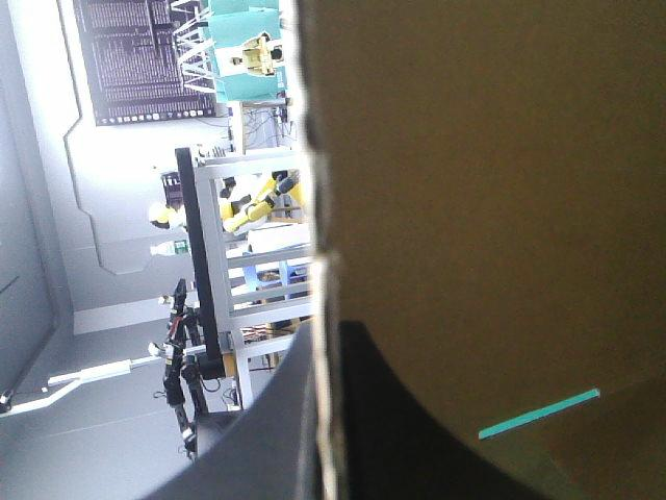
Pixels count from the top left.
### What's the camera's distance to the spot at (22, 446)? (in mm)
3562 millimeters, roughly.

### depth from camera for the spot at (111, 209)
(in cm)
Roughly 448.1 centimeters.

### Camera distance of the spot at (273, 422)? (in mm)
I'd say 77 millimeters.

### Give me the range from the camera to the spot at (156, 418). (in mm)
Roughly 3779 millimeters.

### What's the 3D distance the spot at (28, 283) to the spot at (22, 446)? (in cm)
approx 130.3 centimeters

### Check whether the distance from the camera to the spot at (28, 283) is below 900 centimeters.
Yes

